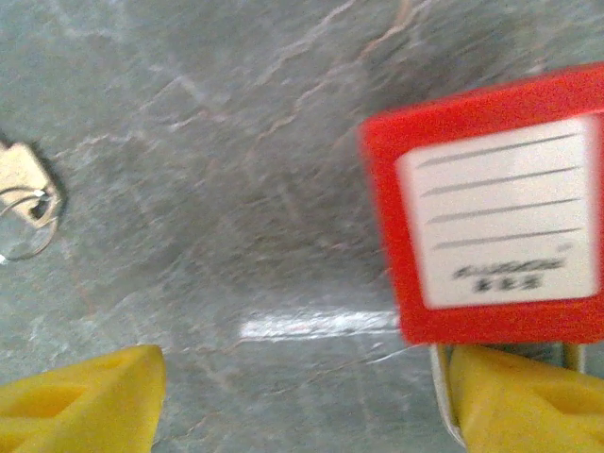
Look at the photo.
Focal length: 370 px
**Viewed from the camera, which direction does the key at [24, 189] move if it trades places with the padlock at [491, 209]: left or right?**
right

**Poking the padlock at [491, 209] so it moves toward the image's vertical centre line: right or left side?**
right

**Stretching a string straight from the camera to each, which of the key at [24, 189] or the padlock at [491, 209] needs more string?**
the key

